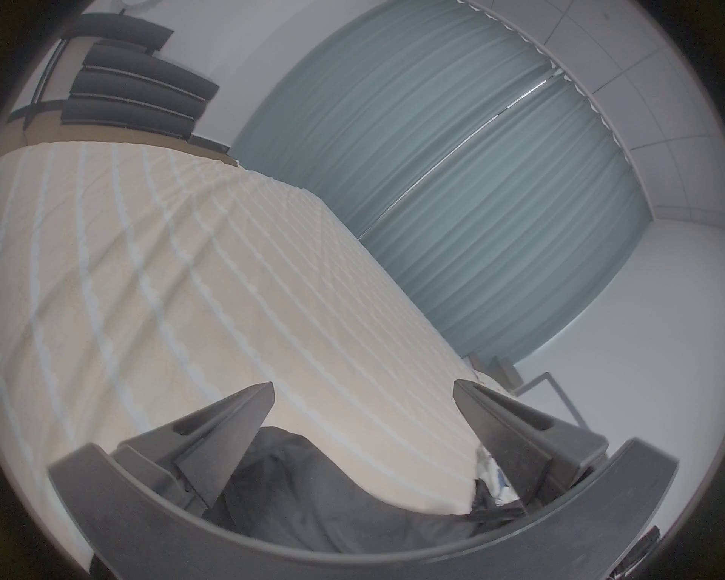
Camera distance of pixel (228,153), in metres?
1.5 m

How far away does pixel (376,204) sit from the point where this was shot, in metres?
1.4 m

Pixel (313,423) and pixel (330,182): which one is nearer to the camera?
Pixel (313,423)

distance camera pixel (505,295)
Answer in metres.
1.3 m

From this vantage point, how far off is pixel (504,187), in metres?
1.1 m

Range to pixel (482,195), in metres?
1.2 m

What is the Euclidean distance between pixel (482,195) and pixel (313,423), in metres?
1.5 m

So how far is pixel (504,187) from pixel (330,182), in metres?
1.3 m

